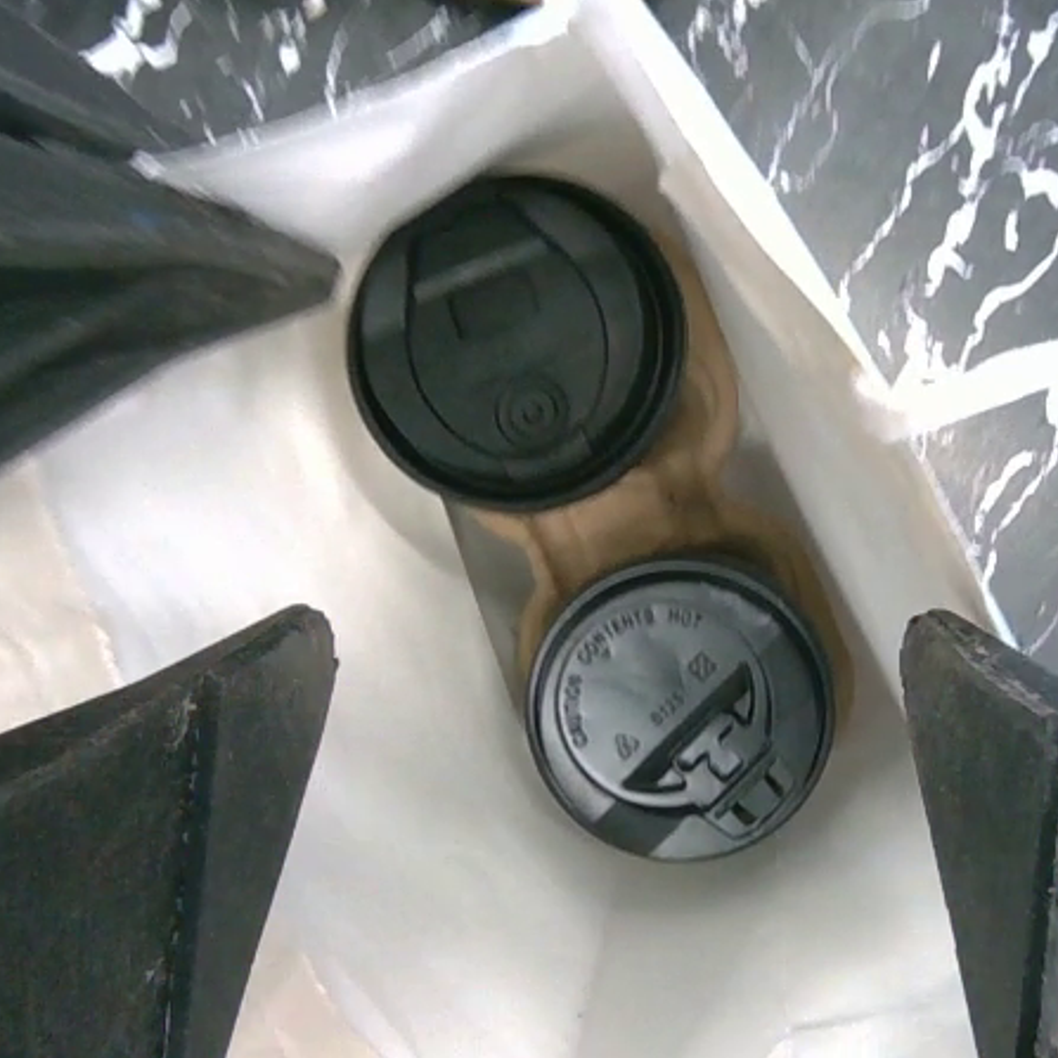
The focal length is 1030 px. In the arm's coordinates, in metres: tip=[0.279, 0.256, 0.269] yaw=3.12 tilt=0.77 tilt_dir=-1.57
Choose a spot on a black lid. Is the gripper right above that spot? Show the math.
Black lid: at (519, 342)
Going straight down, the gripper lands at: (647, 501)
Gap right in the image ~ -0.028 m
Gap up in the image ~ 0.048 m
Image right, in the arm's axes = (cos(yaw), sin(yaw)) = (cos(3.12), sin(3.12)) = (-1.000, 0.022)
Image up, in the arm's axes = (-sin(yaw), cos(yaw)) = (-0.022, -1.000)
Move = gap right * image right + gap up * image up = -0.028 * (-1.000, 0.022) + 0.048 * (-0.022, -1.000) = (0.027, -0.049) m
Target = tip + move = (0.279, 0.256) + (0.027, -0.049) = (0.306, 0.207) m
Distance to move = sqrt(0.027**2 + (-0.049)**2) = 0.056 m
Lined up (within 0.02 m)? 0.056 >= 0.02, so no
